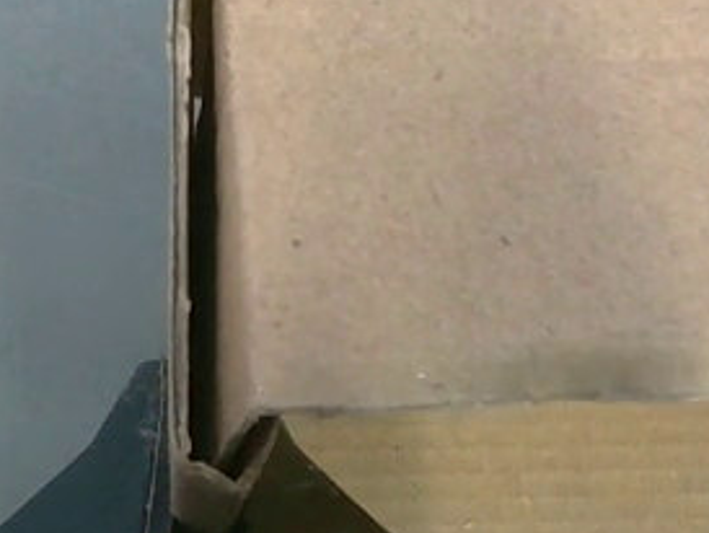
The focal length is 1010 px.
<question>How far back from the lens is the spot at (555,239) (inches)?</question>
<answer>3.0</answer>
<question>Compute the depth of the spot at (360,130) in camera coordinates. Measure in inches.</question>
<answer>3.1</answer>
<question>Please give distance of the spot at (555,239) from the spot at (360,130). Measure in inches.</question>
<answer>0.6</answer>
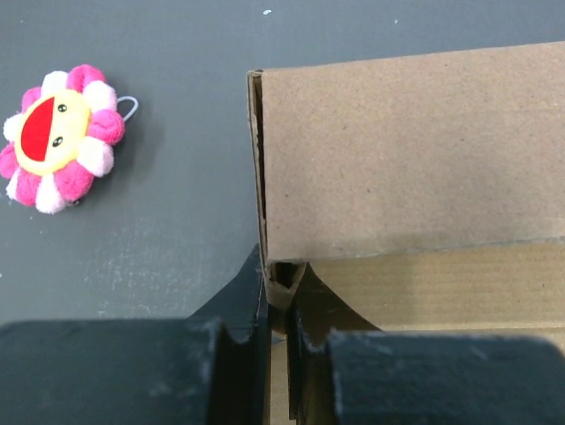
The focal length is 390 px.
<question>How far back from the lens is the spot at (44,33) (inches)?</question>
<answer>7.8</answer>
<question>Compute the depth of the spot at (397,232) in camera coordinates. Measure in inches.</question>
<answer>2.8</answer>
<question>Please give distance of the spot at (431,97) from the spot at (18,19). Measure in inches.</question>
<answer>8.8</answer>
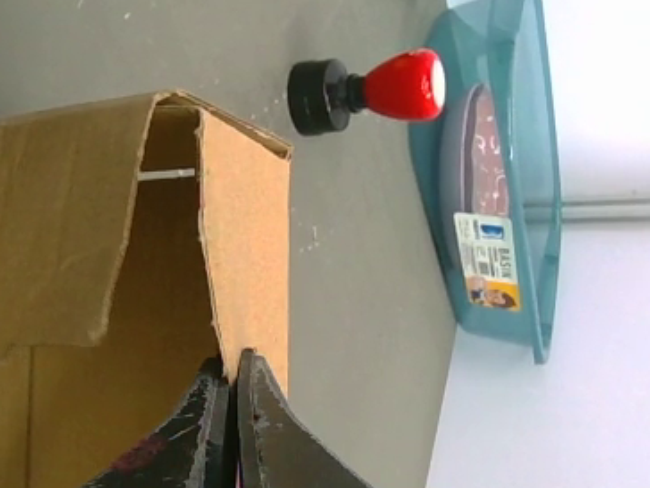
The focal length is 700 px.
<question>How far back from the lens is the spot at (633,90) (inches)?</question>
<answer>30.2</answer>
<question>Compute the depth of the spot at (279,370) in camera coordinates. Measure in inches.</question>
<answer>6.4</answer>
<question>Please give distance of the spot at (636,417) from the spot at (279,326). Measure in inches.</question>
<answer>24.4</answer>
